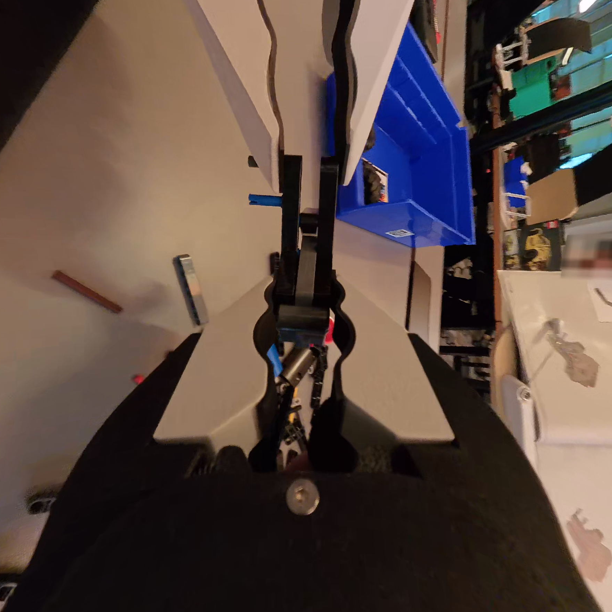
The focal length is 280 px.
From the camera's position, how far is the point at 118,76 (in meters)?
0.188

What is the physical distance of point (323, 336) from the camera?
0.412 feet

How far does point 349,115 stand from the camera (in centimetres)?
10.6

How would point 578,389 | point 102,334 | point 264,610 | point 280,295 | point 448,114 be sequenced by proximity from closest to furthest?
point 264,610 < point 280,295 < point 102,334 < point 578,389 < point 448,114

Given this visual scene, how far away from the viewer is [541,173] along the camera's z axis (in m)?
2.232

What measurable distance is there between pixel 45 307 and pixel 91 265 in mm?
33

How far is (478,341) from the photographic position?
314.0cm

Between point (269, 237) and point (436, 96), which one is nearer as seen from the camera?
point (269, 237)

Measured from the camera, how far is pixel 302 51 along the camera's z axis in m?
0.332

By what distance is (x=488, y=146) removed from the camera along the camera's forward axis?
0.842 m

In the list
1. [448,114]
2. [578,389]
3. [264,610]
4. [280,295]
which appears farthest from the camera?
[448,114]

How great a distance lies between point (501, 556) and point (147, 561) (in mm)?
54

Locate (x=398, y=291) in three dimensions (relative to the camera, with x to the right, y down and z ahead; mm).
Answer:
(163, -27, 489)

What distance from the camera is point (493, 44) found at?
1765mm

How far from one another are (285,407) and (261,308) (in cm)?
18.7

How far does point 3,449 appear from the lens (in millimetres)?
142

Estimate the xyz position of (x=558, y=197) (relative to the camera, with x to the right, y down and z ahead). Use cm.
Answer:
(145.3, -62.6, 160.2)

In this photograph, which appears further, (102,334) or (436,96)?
(436,96)

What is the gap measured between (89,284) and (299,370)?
7.26 inches

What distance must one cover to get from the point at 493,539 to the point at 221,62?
0.140 m

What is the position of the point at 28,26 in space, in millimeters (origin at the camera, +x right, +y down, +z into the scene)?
(-146, -147, 145)

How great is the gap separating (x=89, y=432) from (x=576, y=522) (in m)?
0.421
